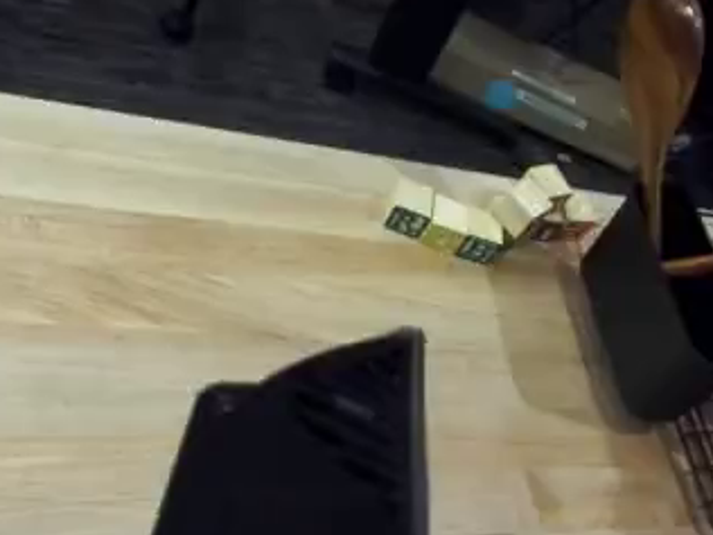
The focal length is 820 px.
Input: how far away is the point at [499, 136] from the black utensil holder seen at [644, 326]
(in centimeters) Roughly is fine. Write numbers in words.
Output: one hundred sixty-five centimetres
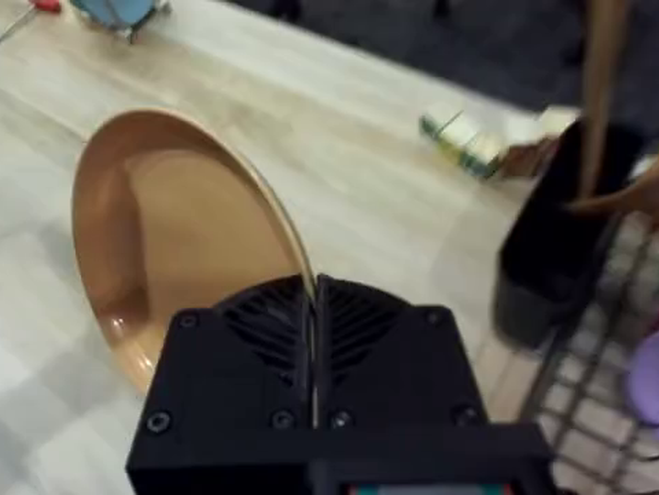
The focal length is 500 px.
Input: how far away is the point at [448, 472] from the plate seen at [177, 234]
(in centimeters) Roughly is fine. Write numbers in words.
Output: seventeen centimetres
